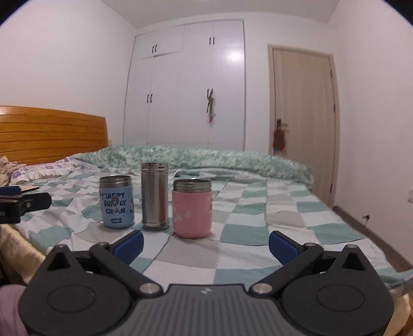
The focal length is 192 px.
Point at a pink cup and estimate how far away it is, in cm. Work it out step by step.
Position in the image: (191, 209)
Endpoints: (172, 208), (211, 208)
Apparent span = 211 - 172 = 39 px
Real span: about 7.6 cm
Distance = focal length * real span / apparent span = 192 * 7.6 / 39 = 37.4 cm
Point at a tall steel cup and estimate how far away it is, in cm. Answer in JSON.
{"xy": [155, 196], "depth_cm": 39.1}
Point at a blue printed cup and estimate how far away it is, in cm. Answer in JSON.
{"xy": [116, 202], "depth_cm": 37.2}
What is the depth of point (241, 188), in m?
0.827
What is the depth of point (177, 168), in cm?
114.3
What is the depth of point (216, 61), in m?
2.082
